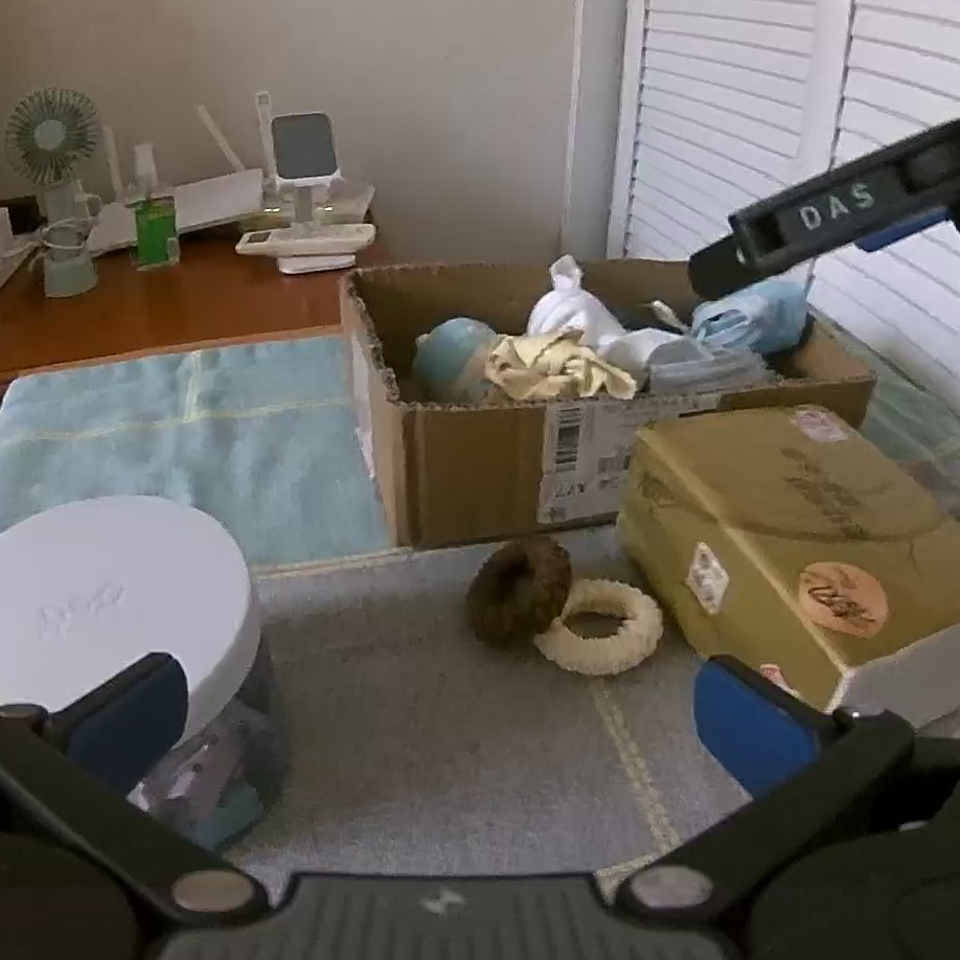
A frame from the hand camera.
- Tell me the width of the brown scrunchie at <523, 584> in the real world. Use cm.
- 4.3 centimeters.
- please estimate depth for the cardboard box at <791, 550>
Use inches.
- 8.8 inches.
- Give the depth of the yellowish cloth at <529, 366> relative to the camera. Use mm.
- 327 millimeters.
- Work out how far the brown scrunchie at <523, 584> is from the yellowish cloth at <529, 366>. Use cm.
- 9.9 centimeters.
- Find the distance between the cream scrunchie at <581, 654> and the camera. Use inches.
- 10.1 inches.
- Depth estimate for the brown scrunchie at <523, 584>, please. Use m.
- 0.278 meters.
